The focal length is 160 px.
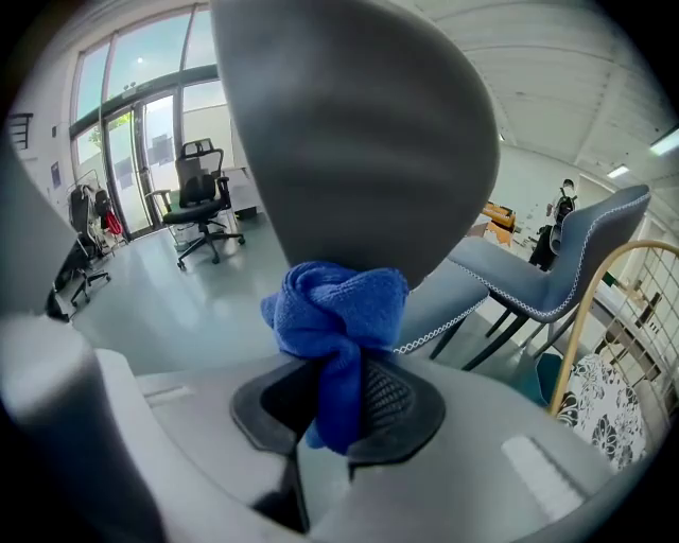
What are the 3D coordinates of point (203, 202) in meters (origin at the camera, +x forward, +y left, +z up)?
(1.249, 1.393, 0.667)

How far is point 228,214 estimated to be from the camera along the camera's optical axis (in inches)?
70.91

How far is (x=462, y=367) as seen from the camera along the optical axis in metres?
0.560

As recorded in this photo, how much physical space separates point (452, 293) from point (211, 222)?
1844 mm

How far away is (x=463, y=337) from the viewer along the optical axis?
2.213 feet

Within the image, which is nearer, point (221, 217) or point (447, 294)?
point (447, 294)

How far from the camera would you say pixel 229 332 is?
68.1 cm

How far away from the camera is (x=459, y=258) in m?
0.430

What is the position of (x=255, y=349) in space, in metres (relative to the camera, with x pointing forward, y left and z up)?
(0.629, 0.391, -0.367)

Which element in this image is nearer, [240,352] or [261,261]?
[240,352]

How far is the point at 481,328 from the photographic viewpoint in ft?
2.308

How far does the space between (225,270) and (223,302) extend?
1.197 feet

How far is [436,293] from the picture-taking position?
0.974ft

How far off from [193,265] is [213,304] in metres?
0.657

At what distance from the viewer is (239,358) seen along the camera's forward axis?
58.4 centimetres

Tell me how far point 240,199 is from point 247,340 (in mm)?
1969

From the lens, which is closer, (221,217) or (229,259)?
(229,259)
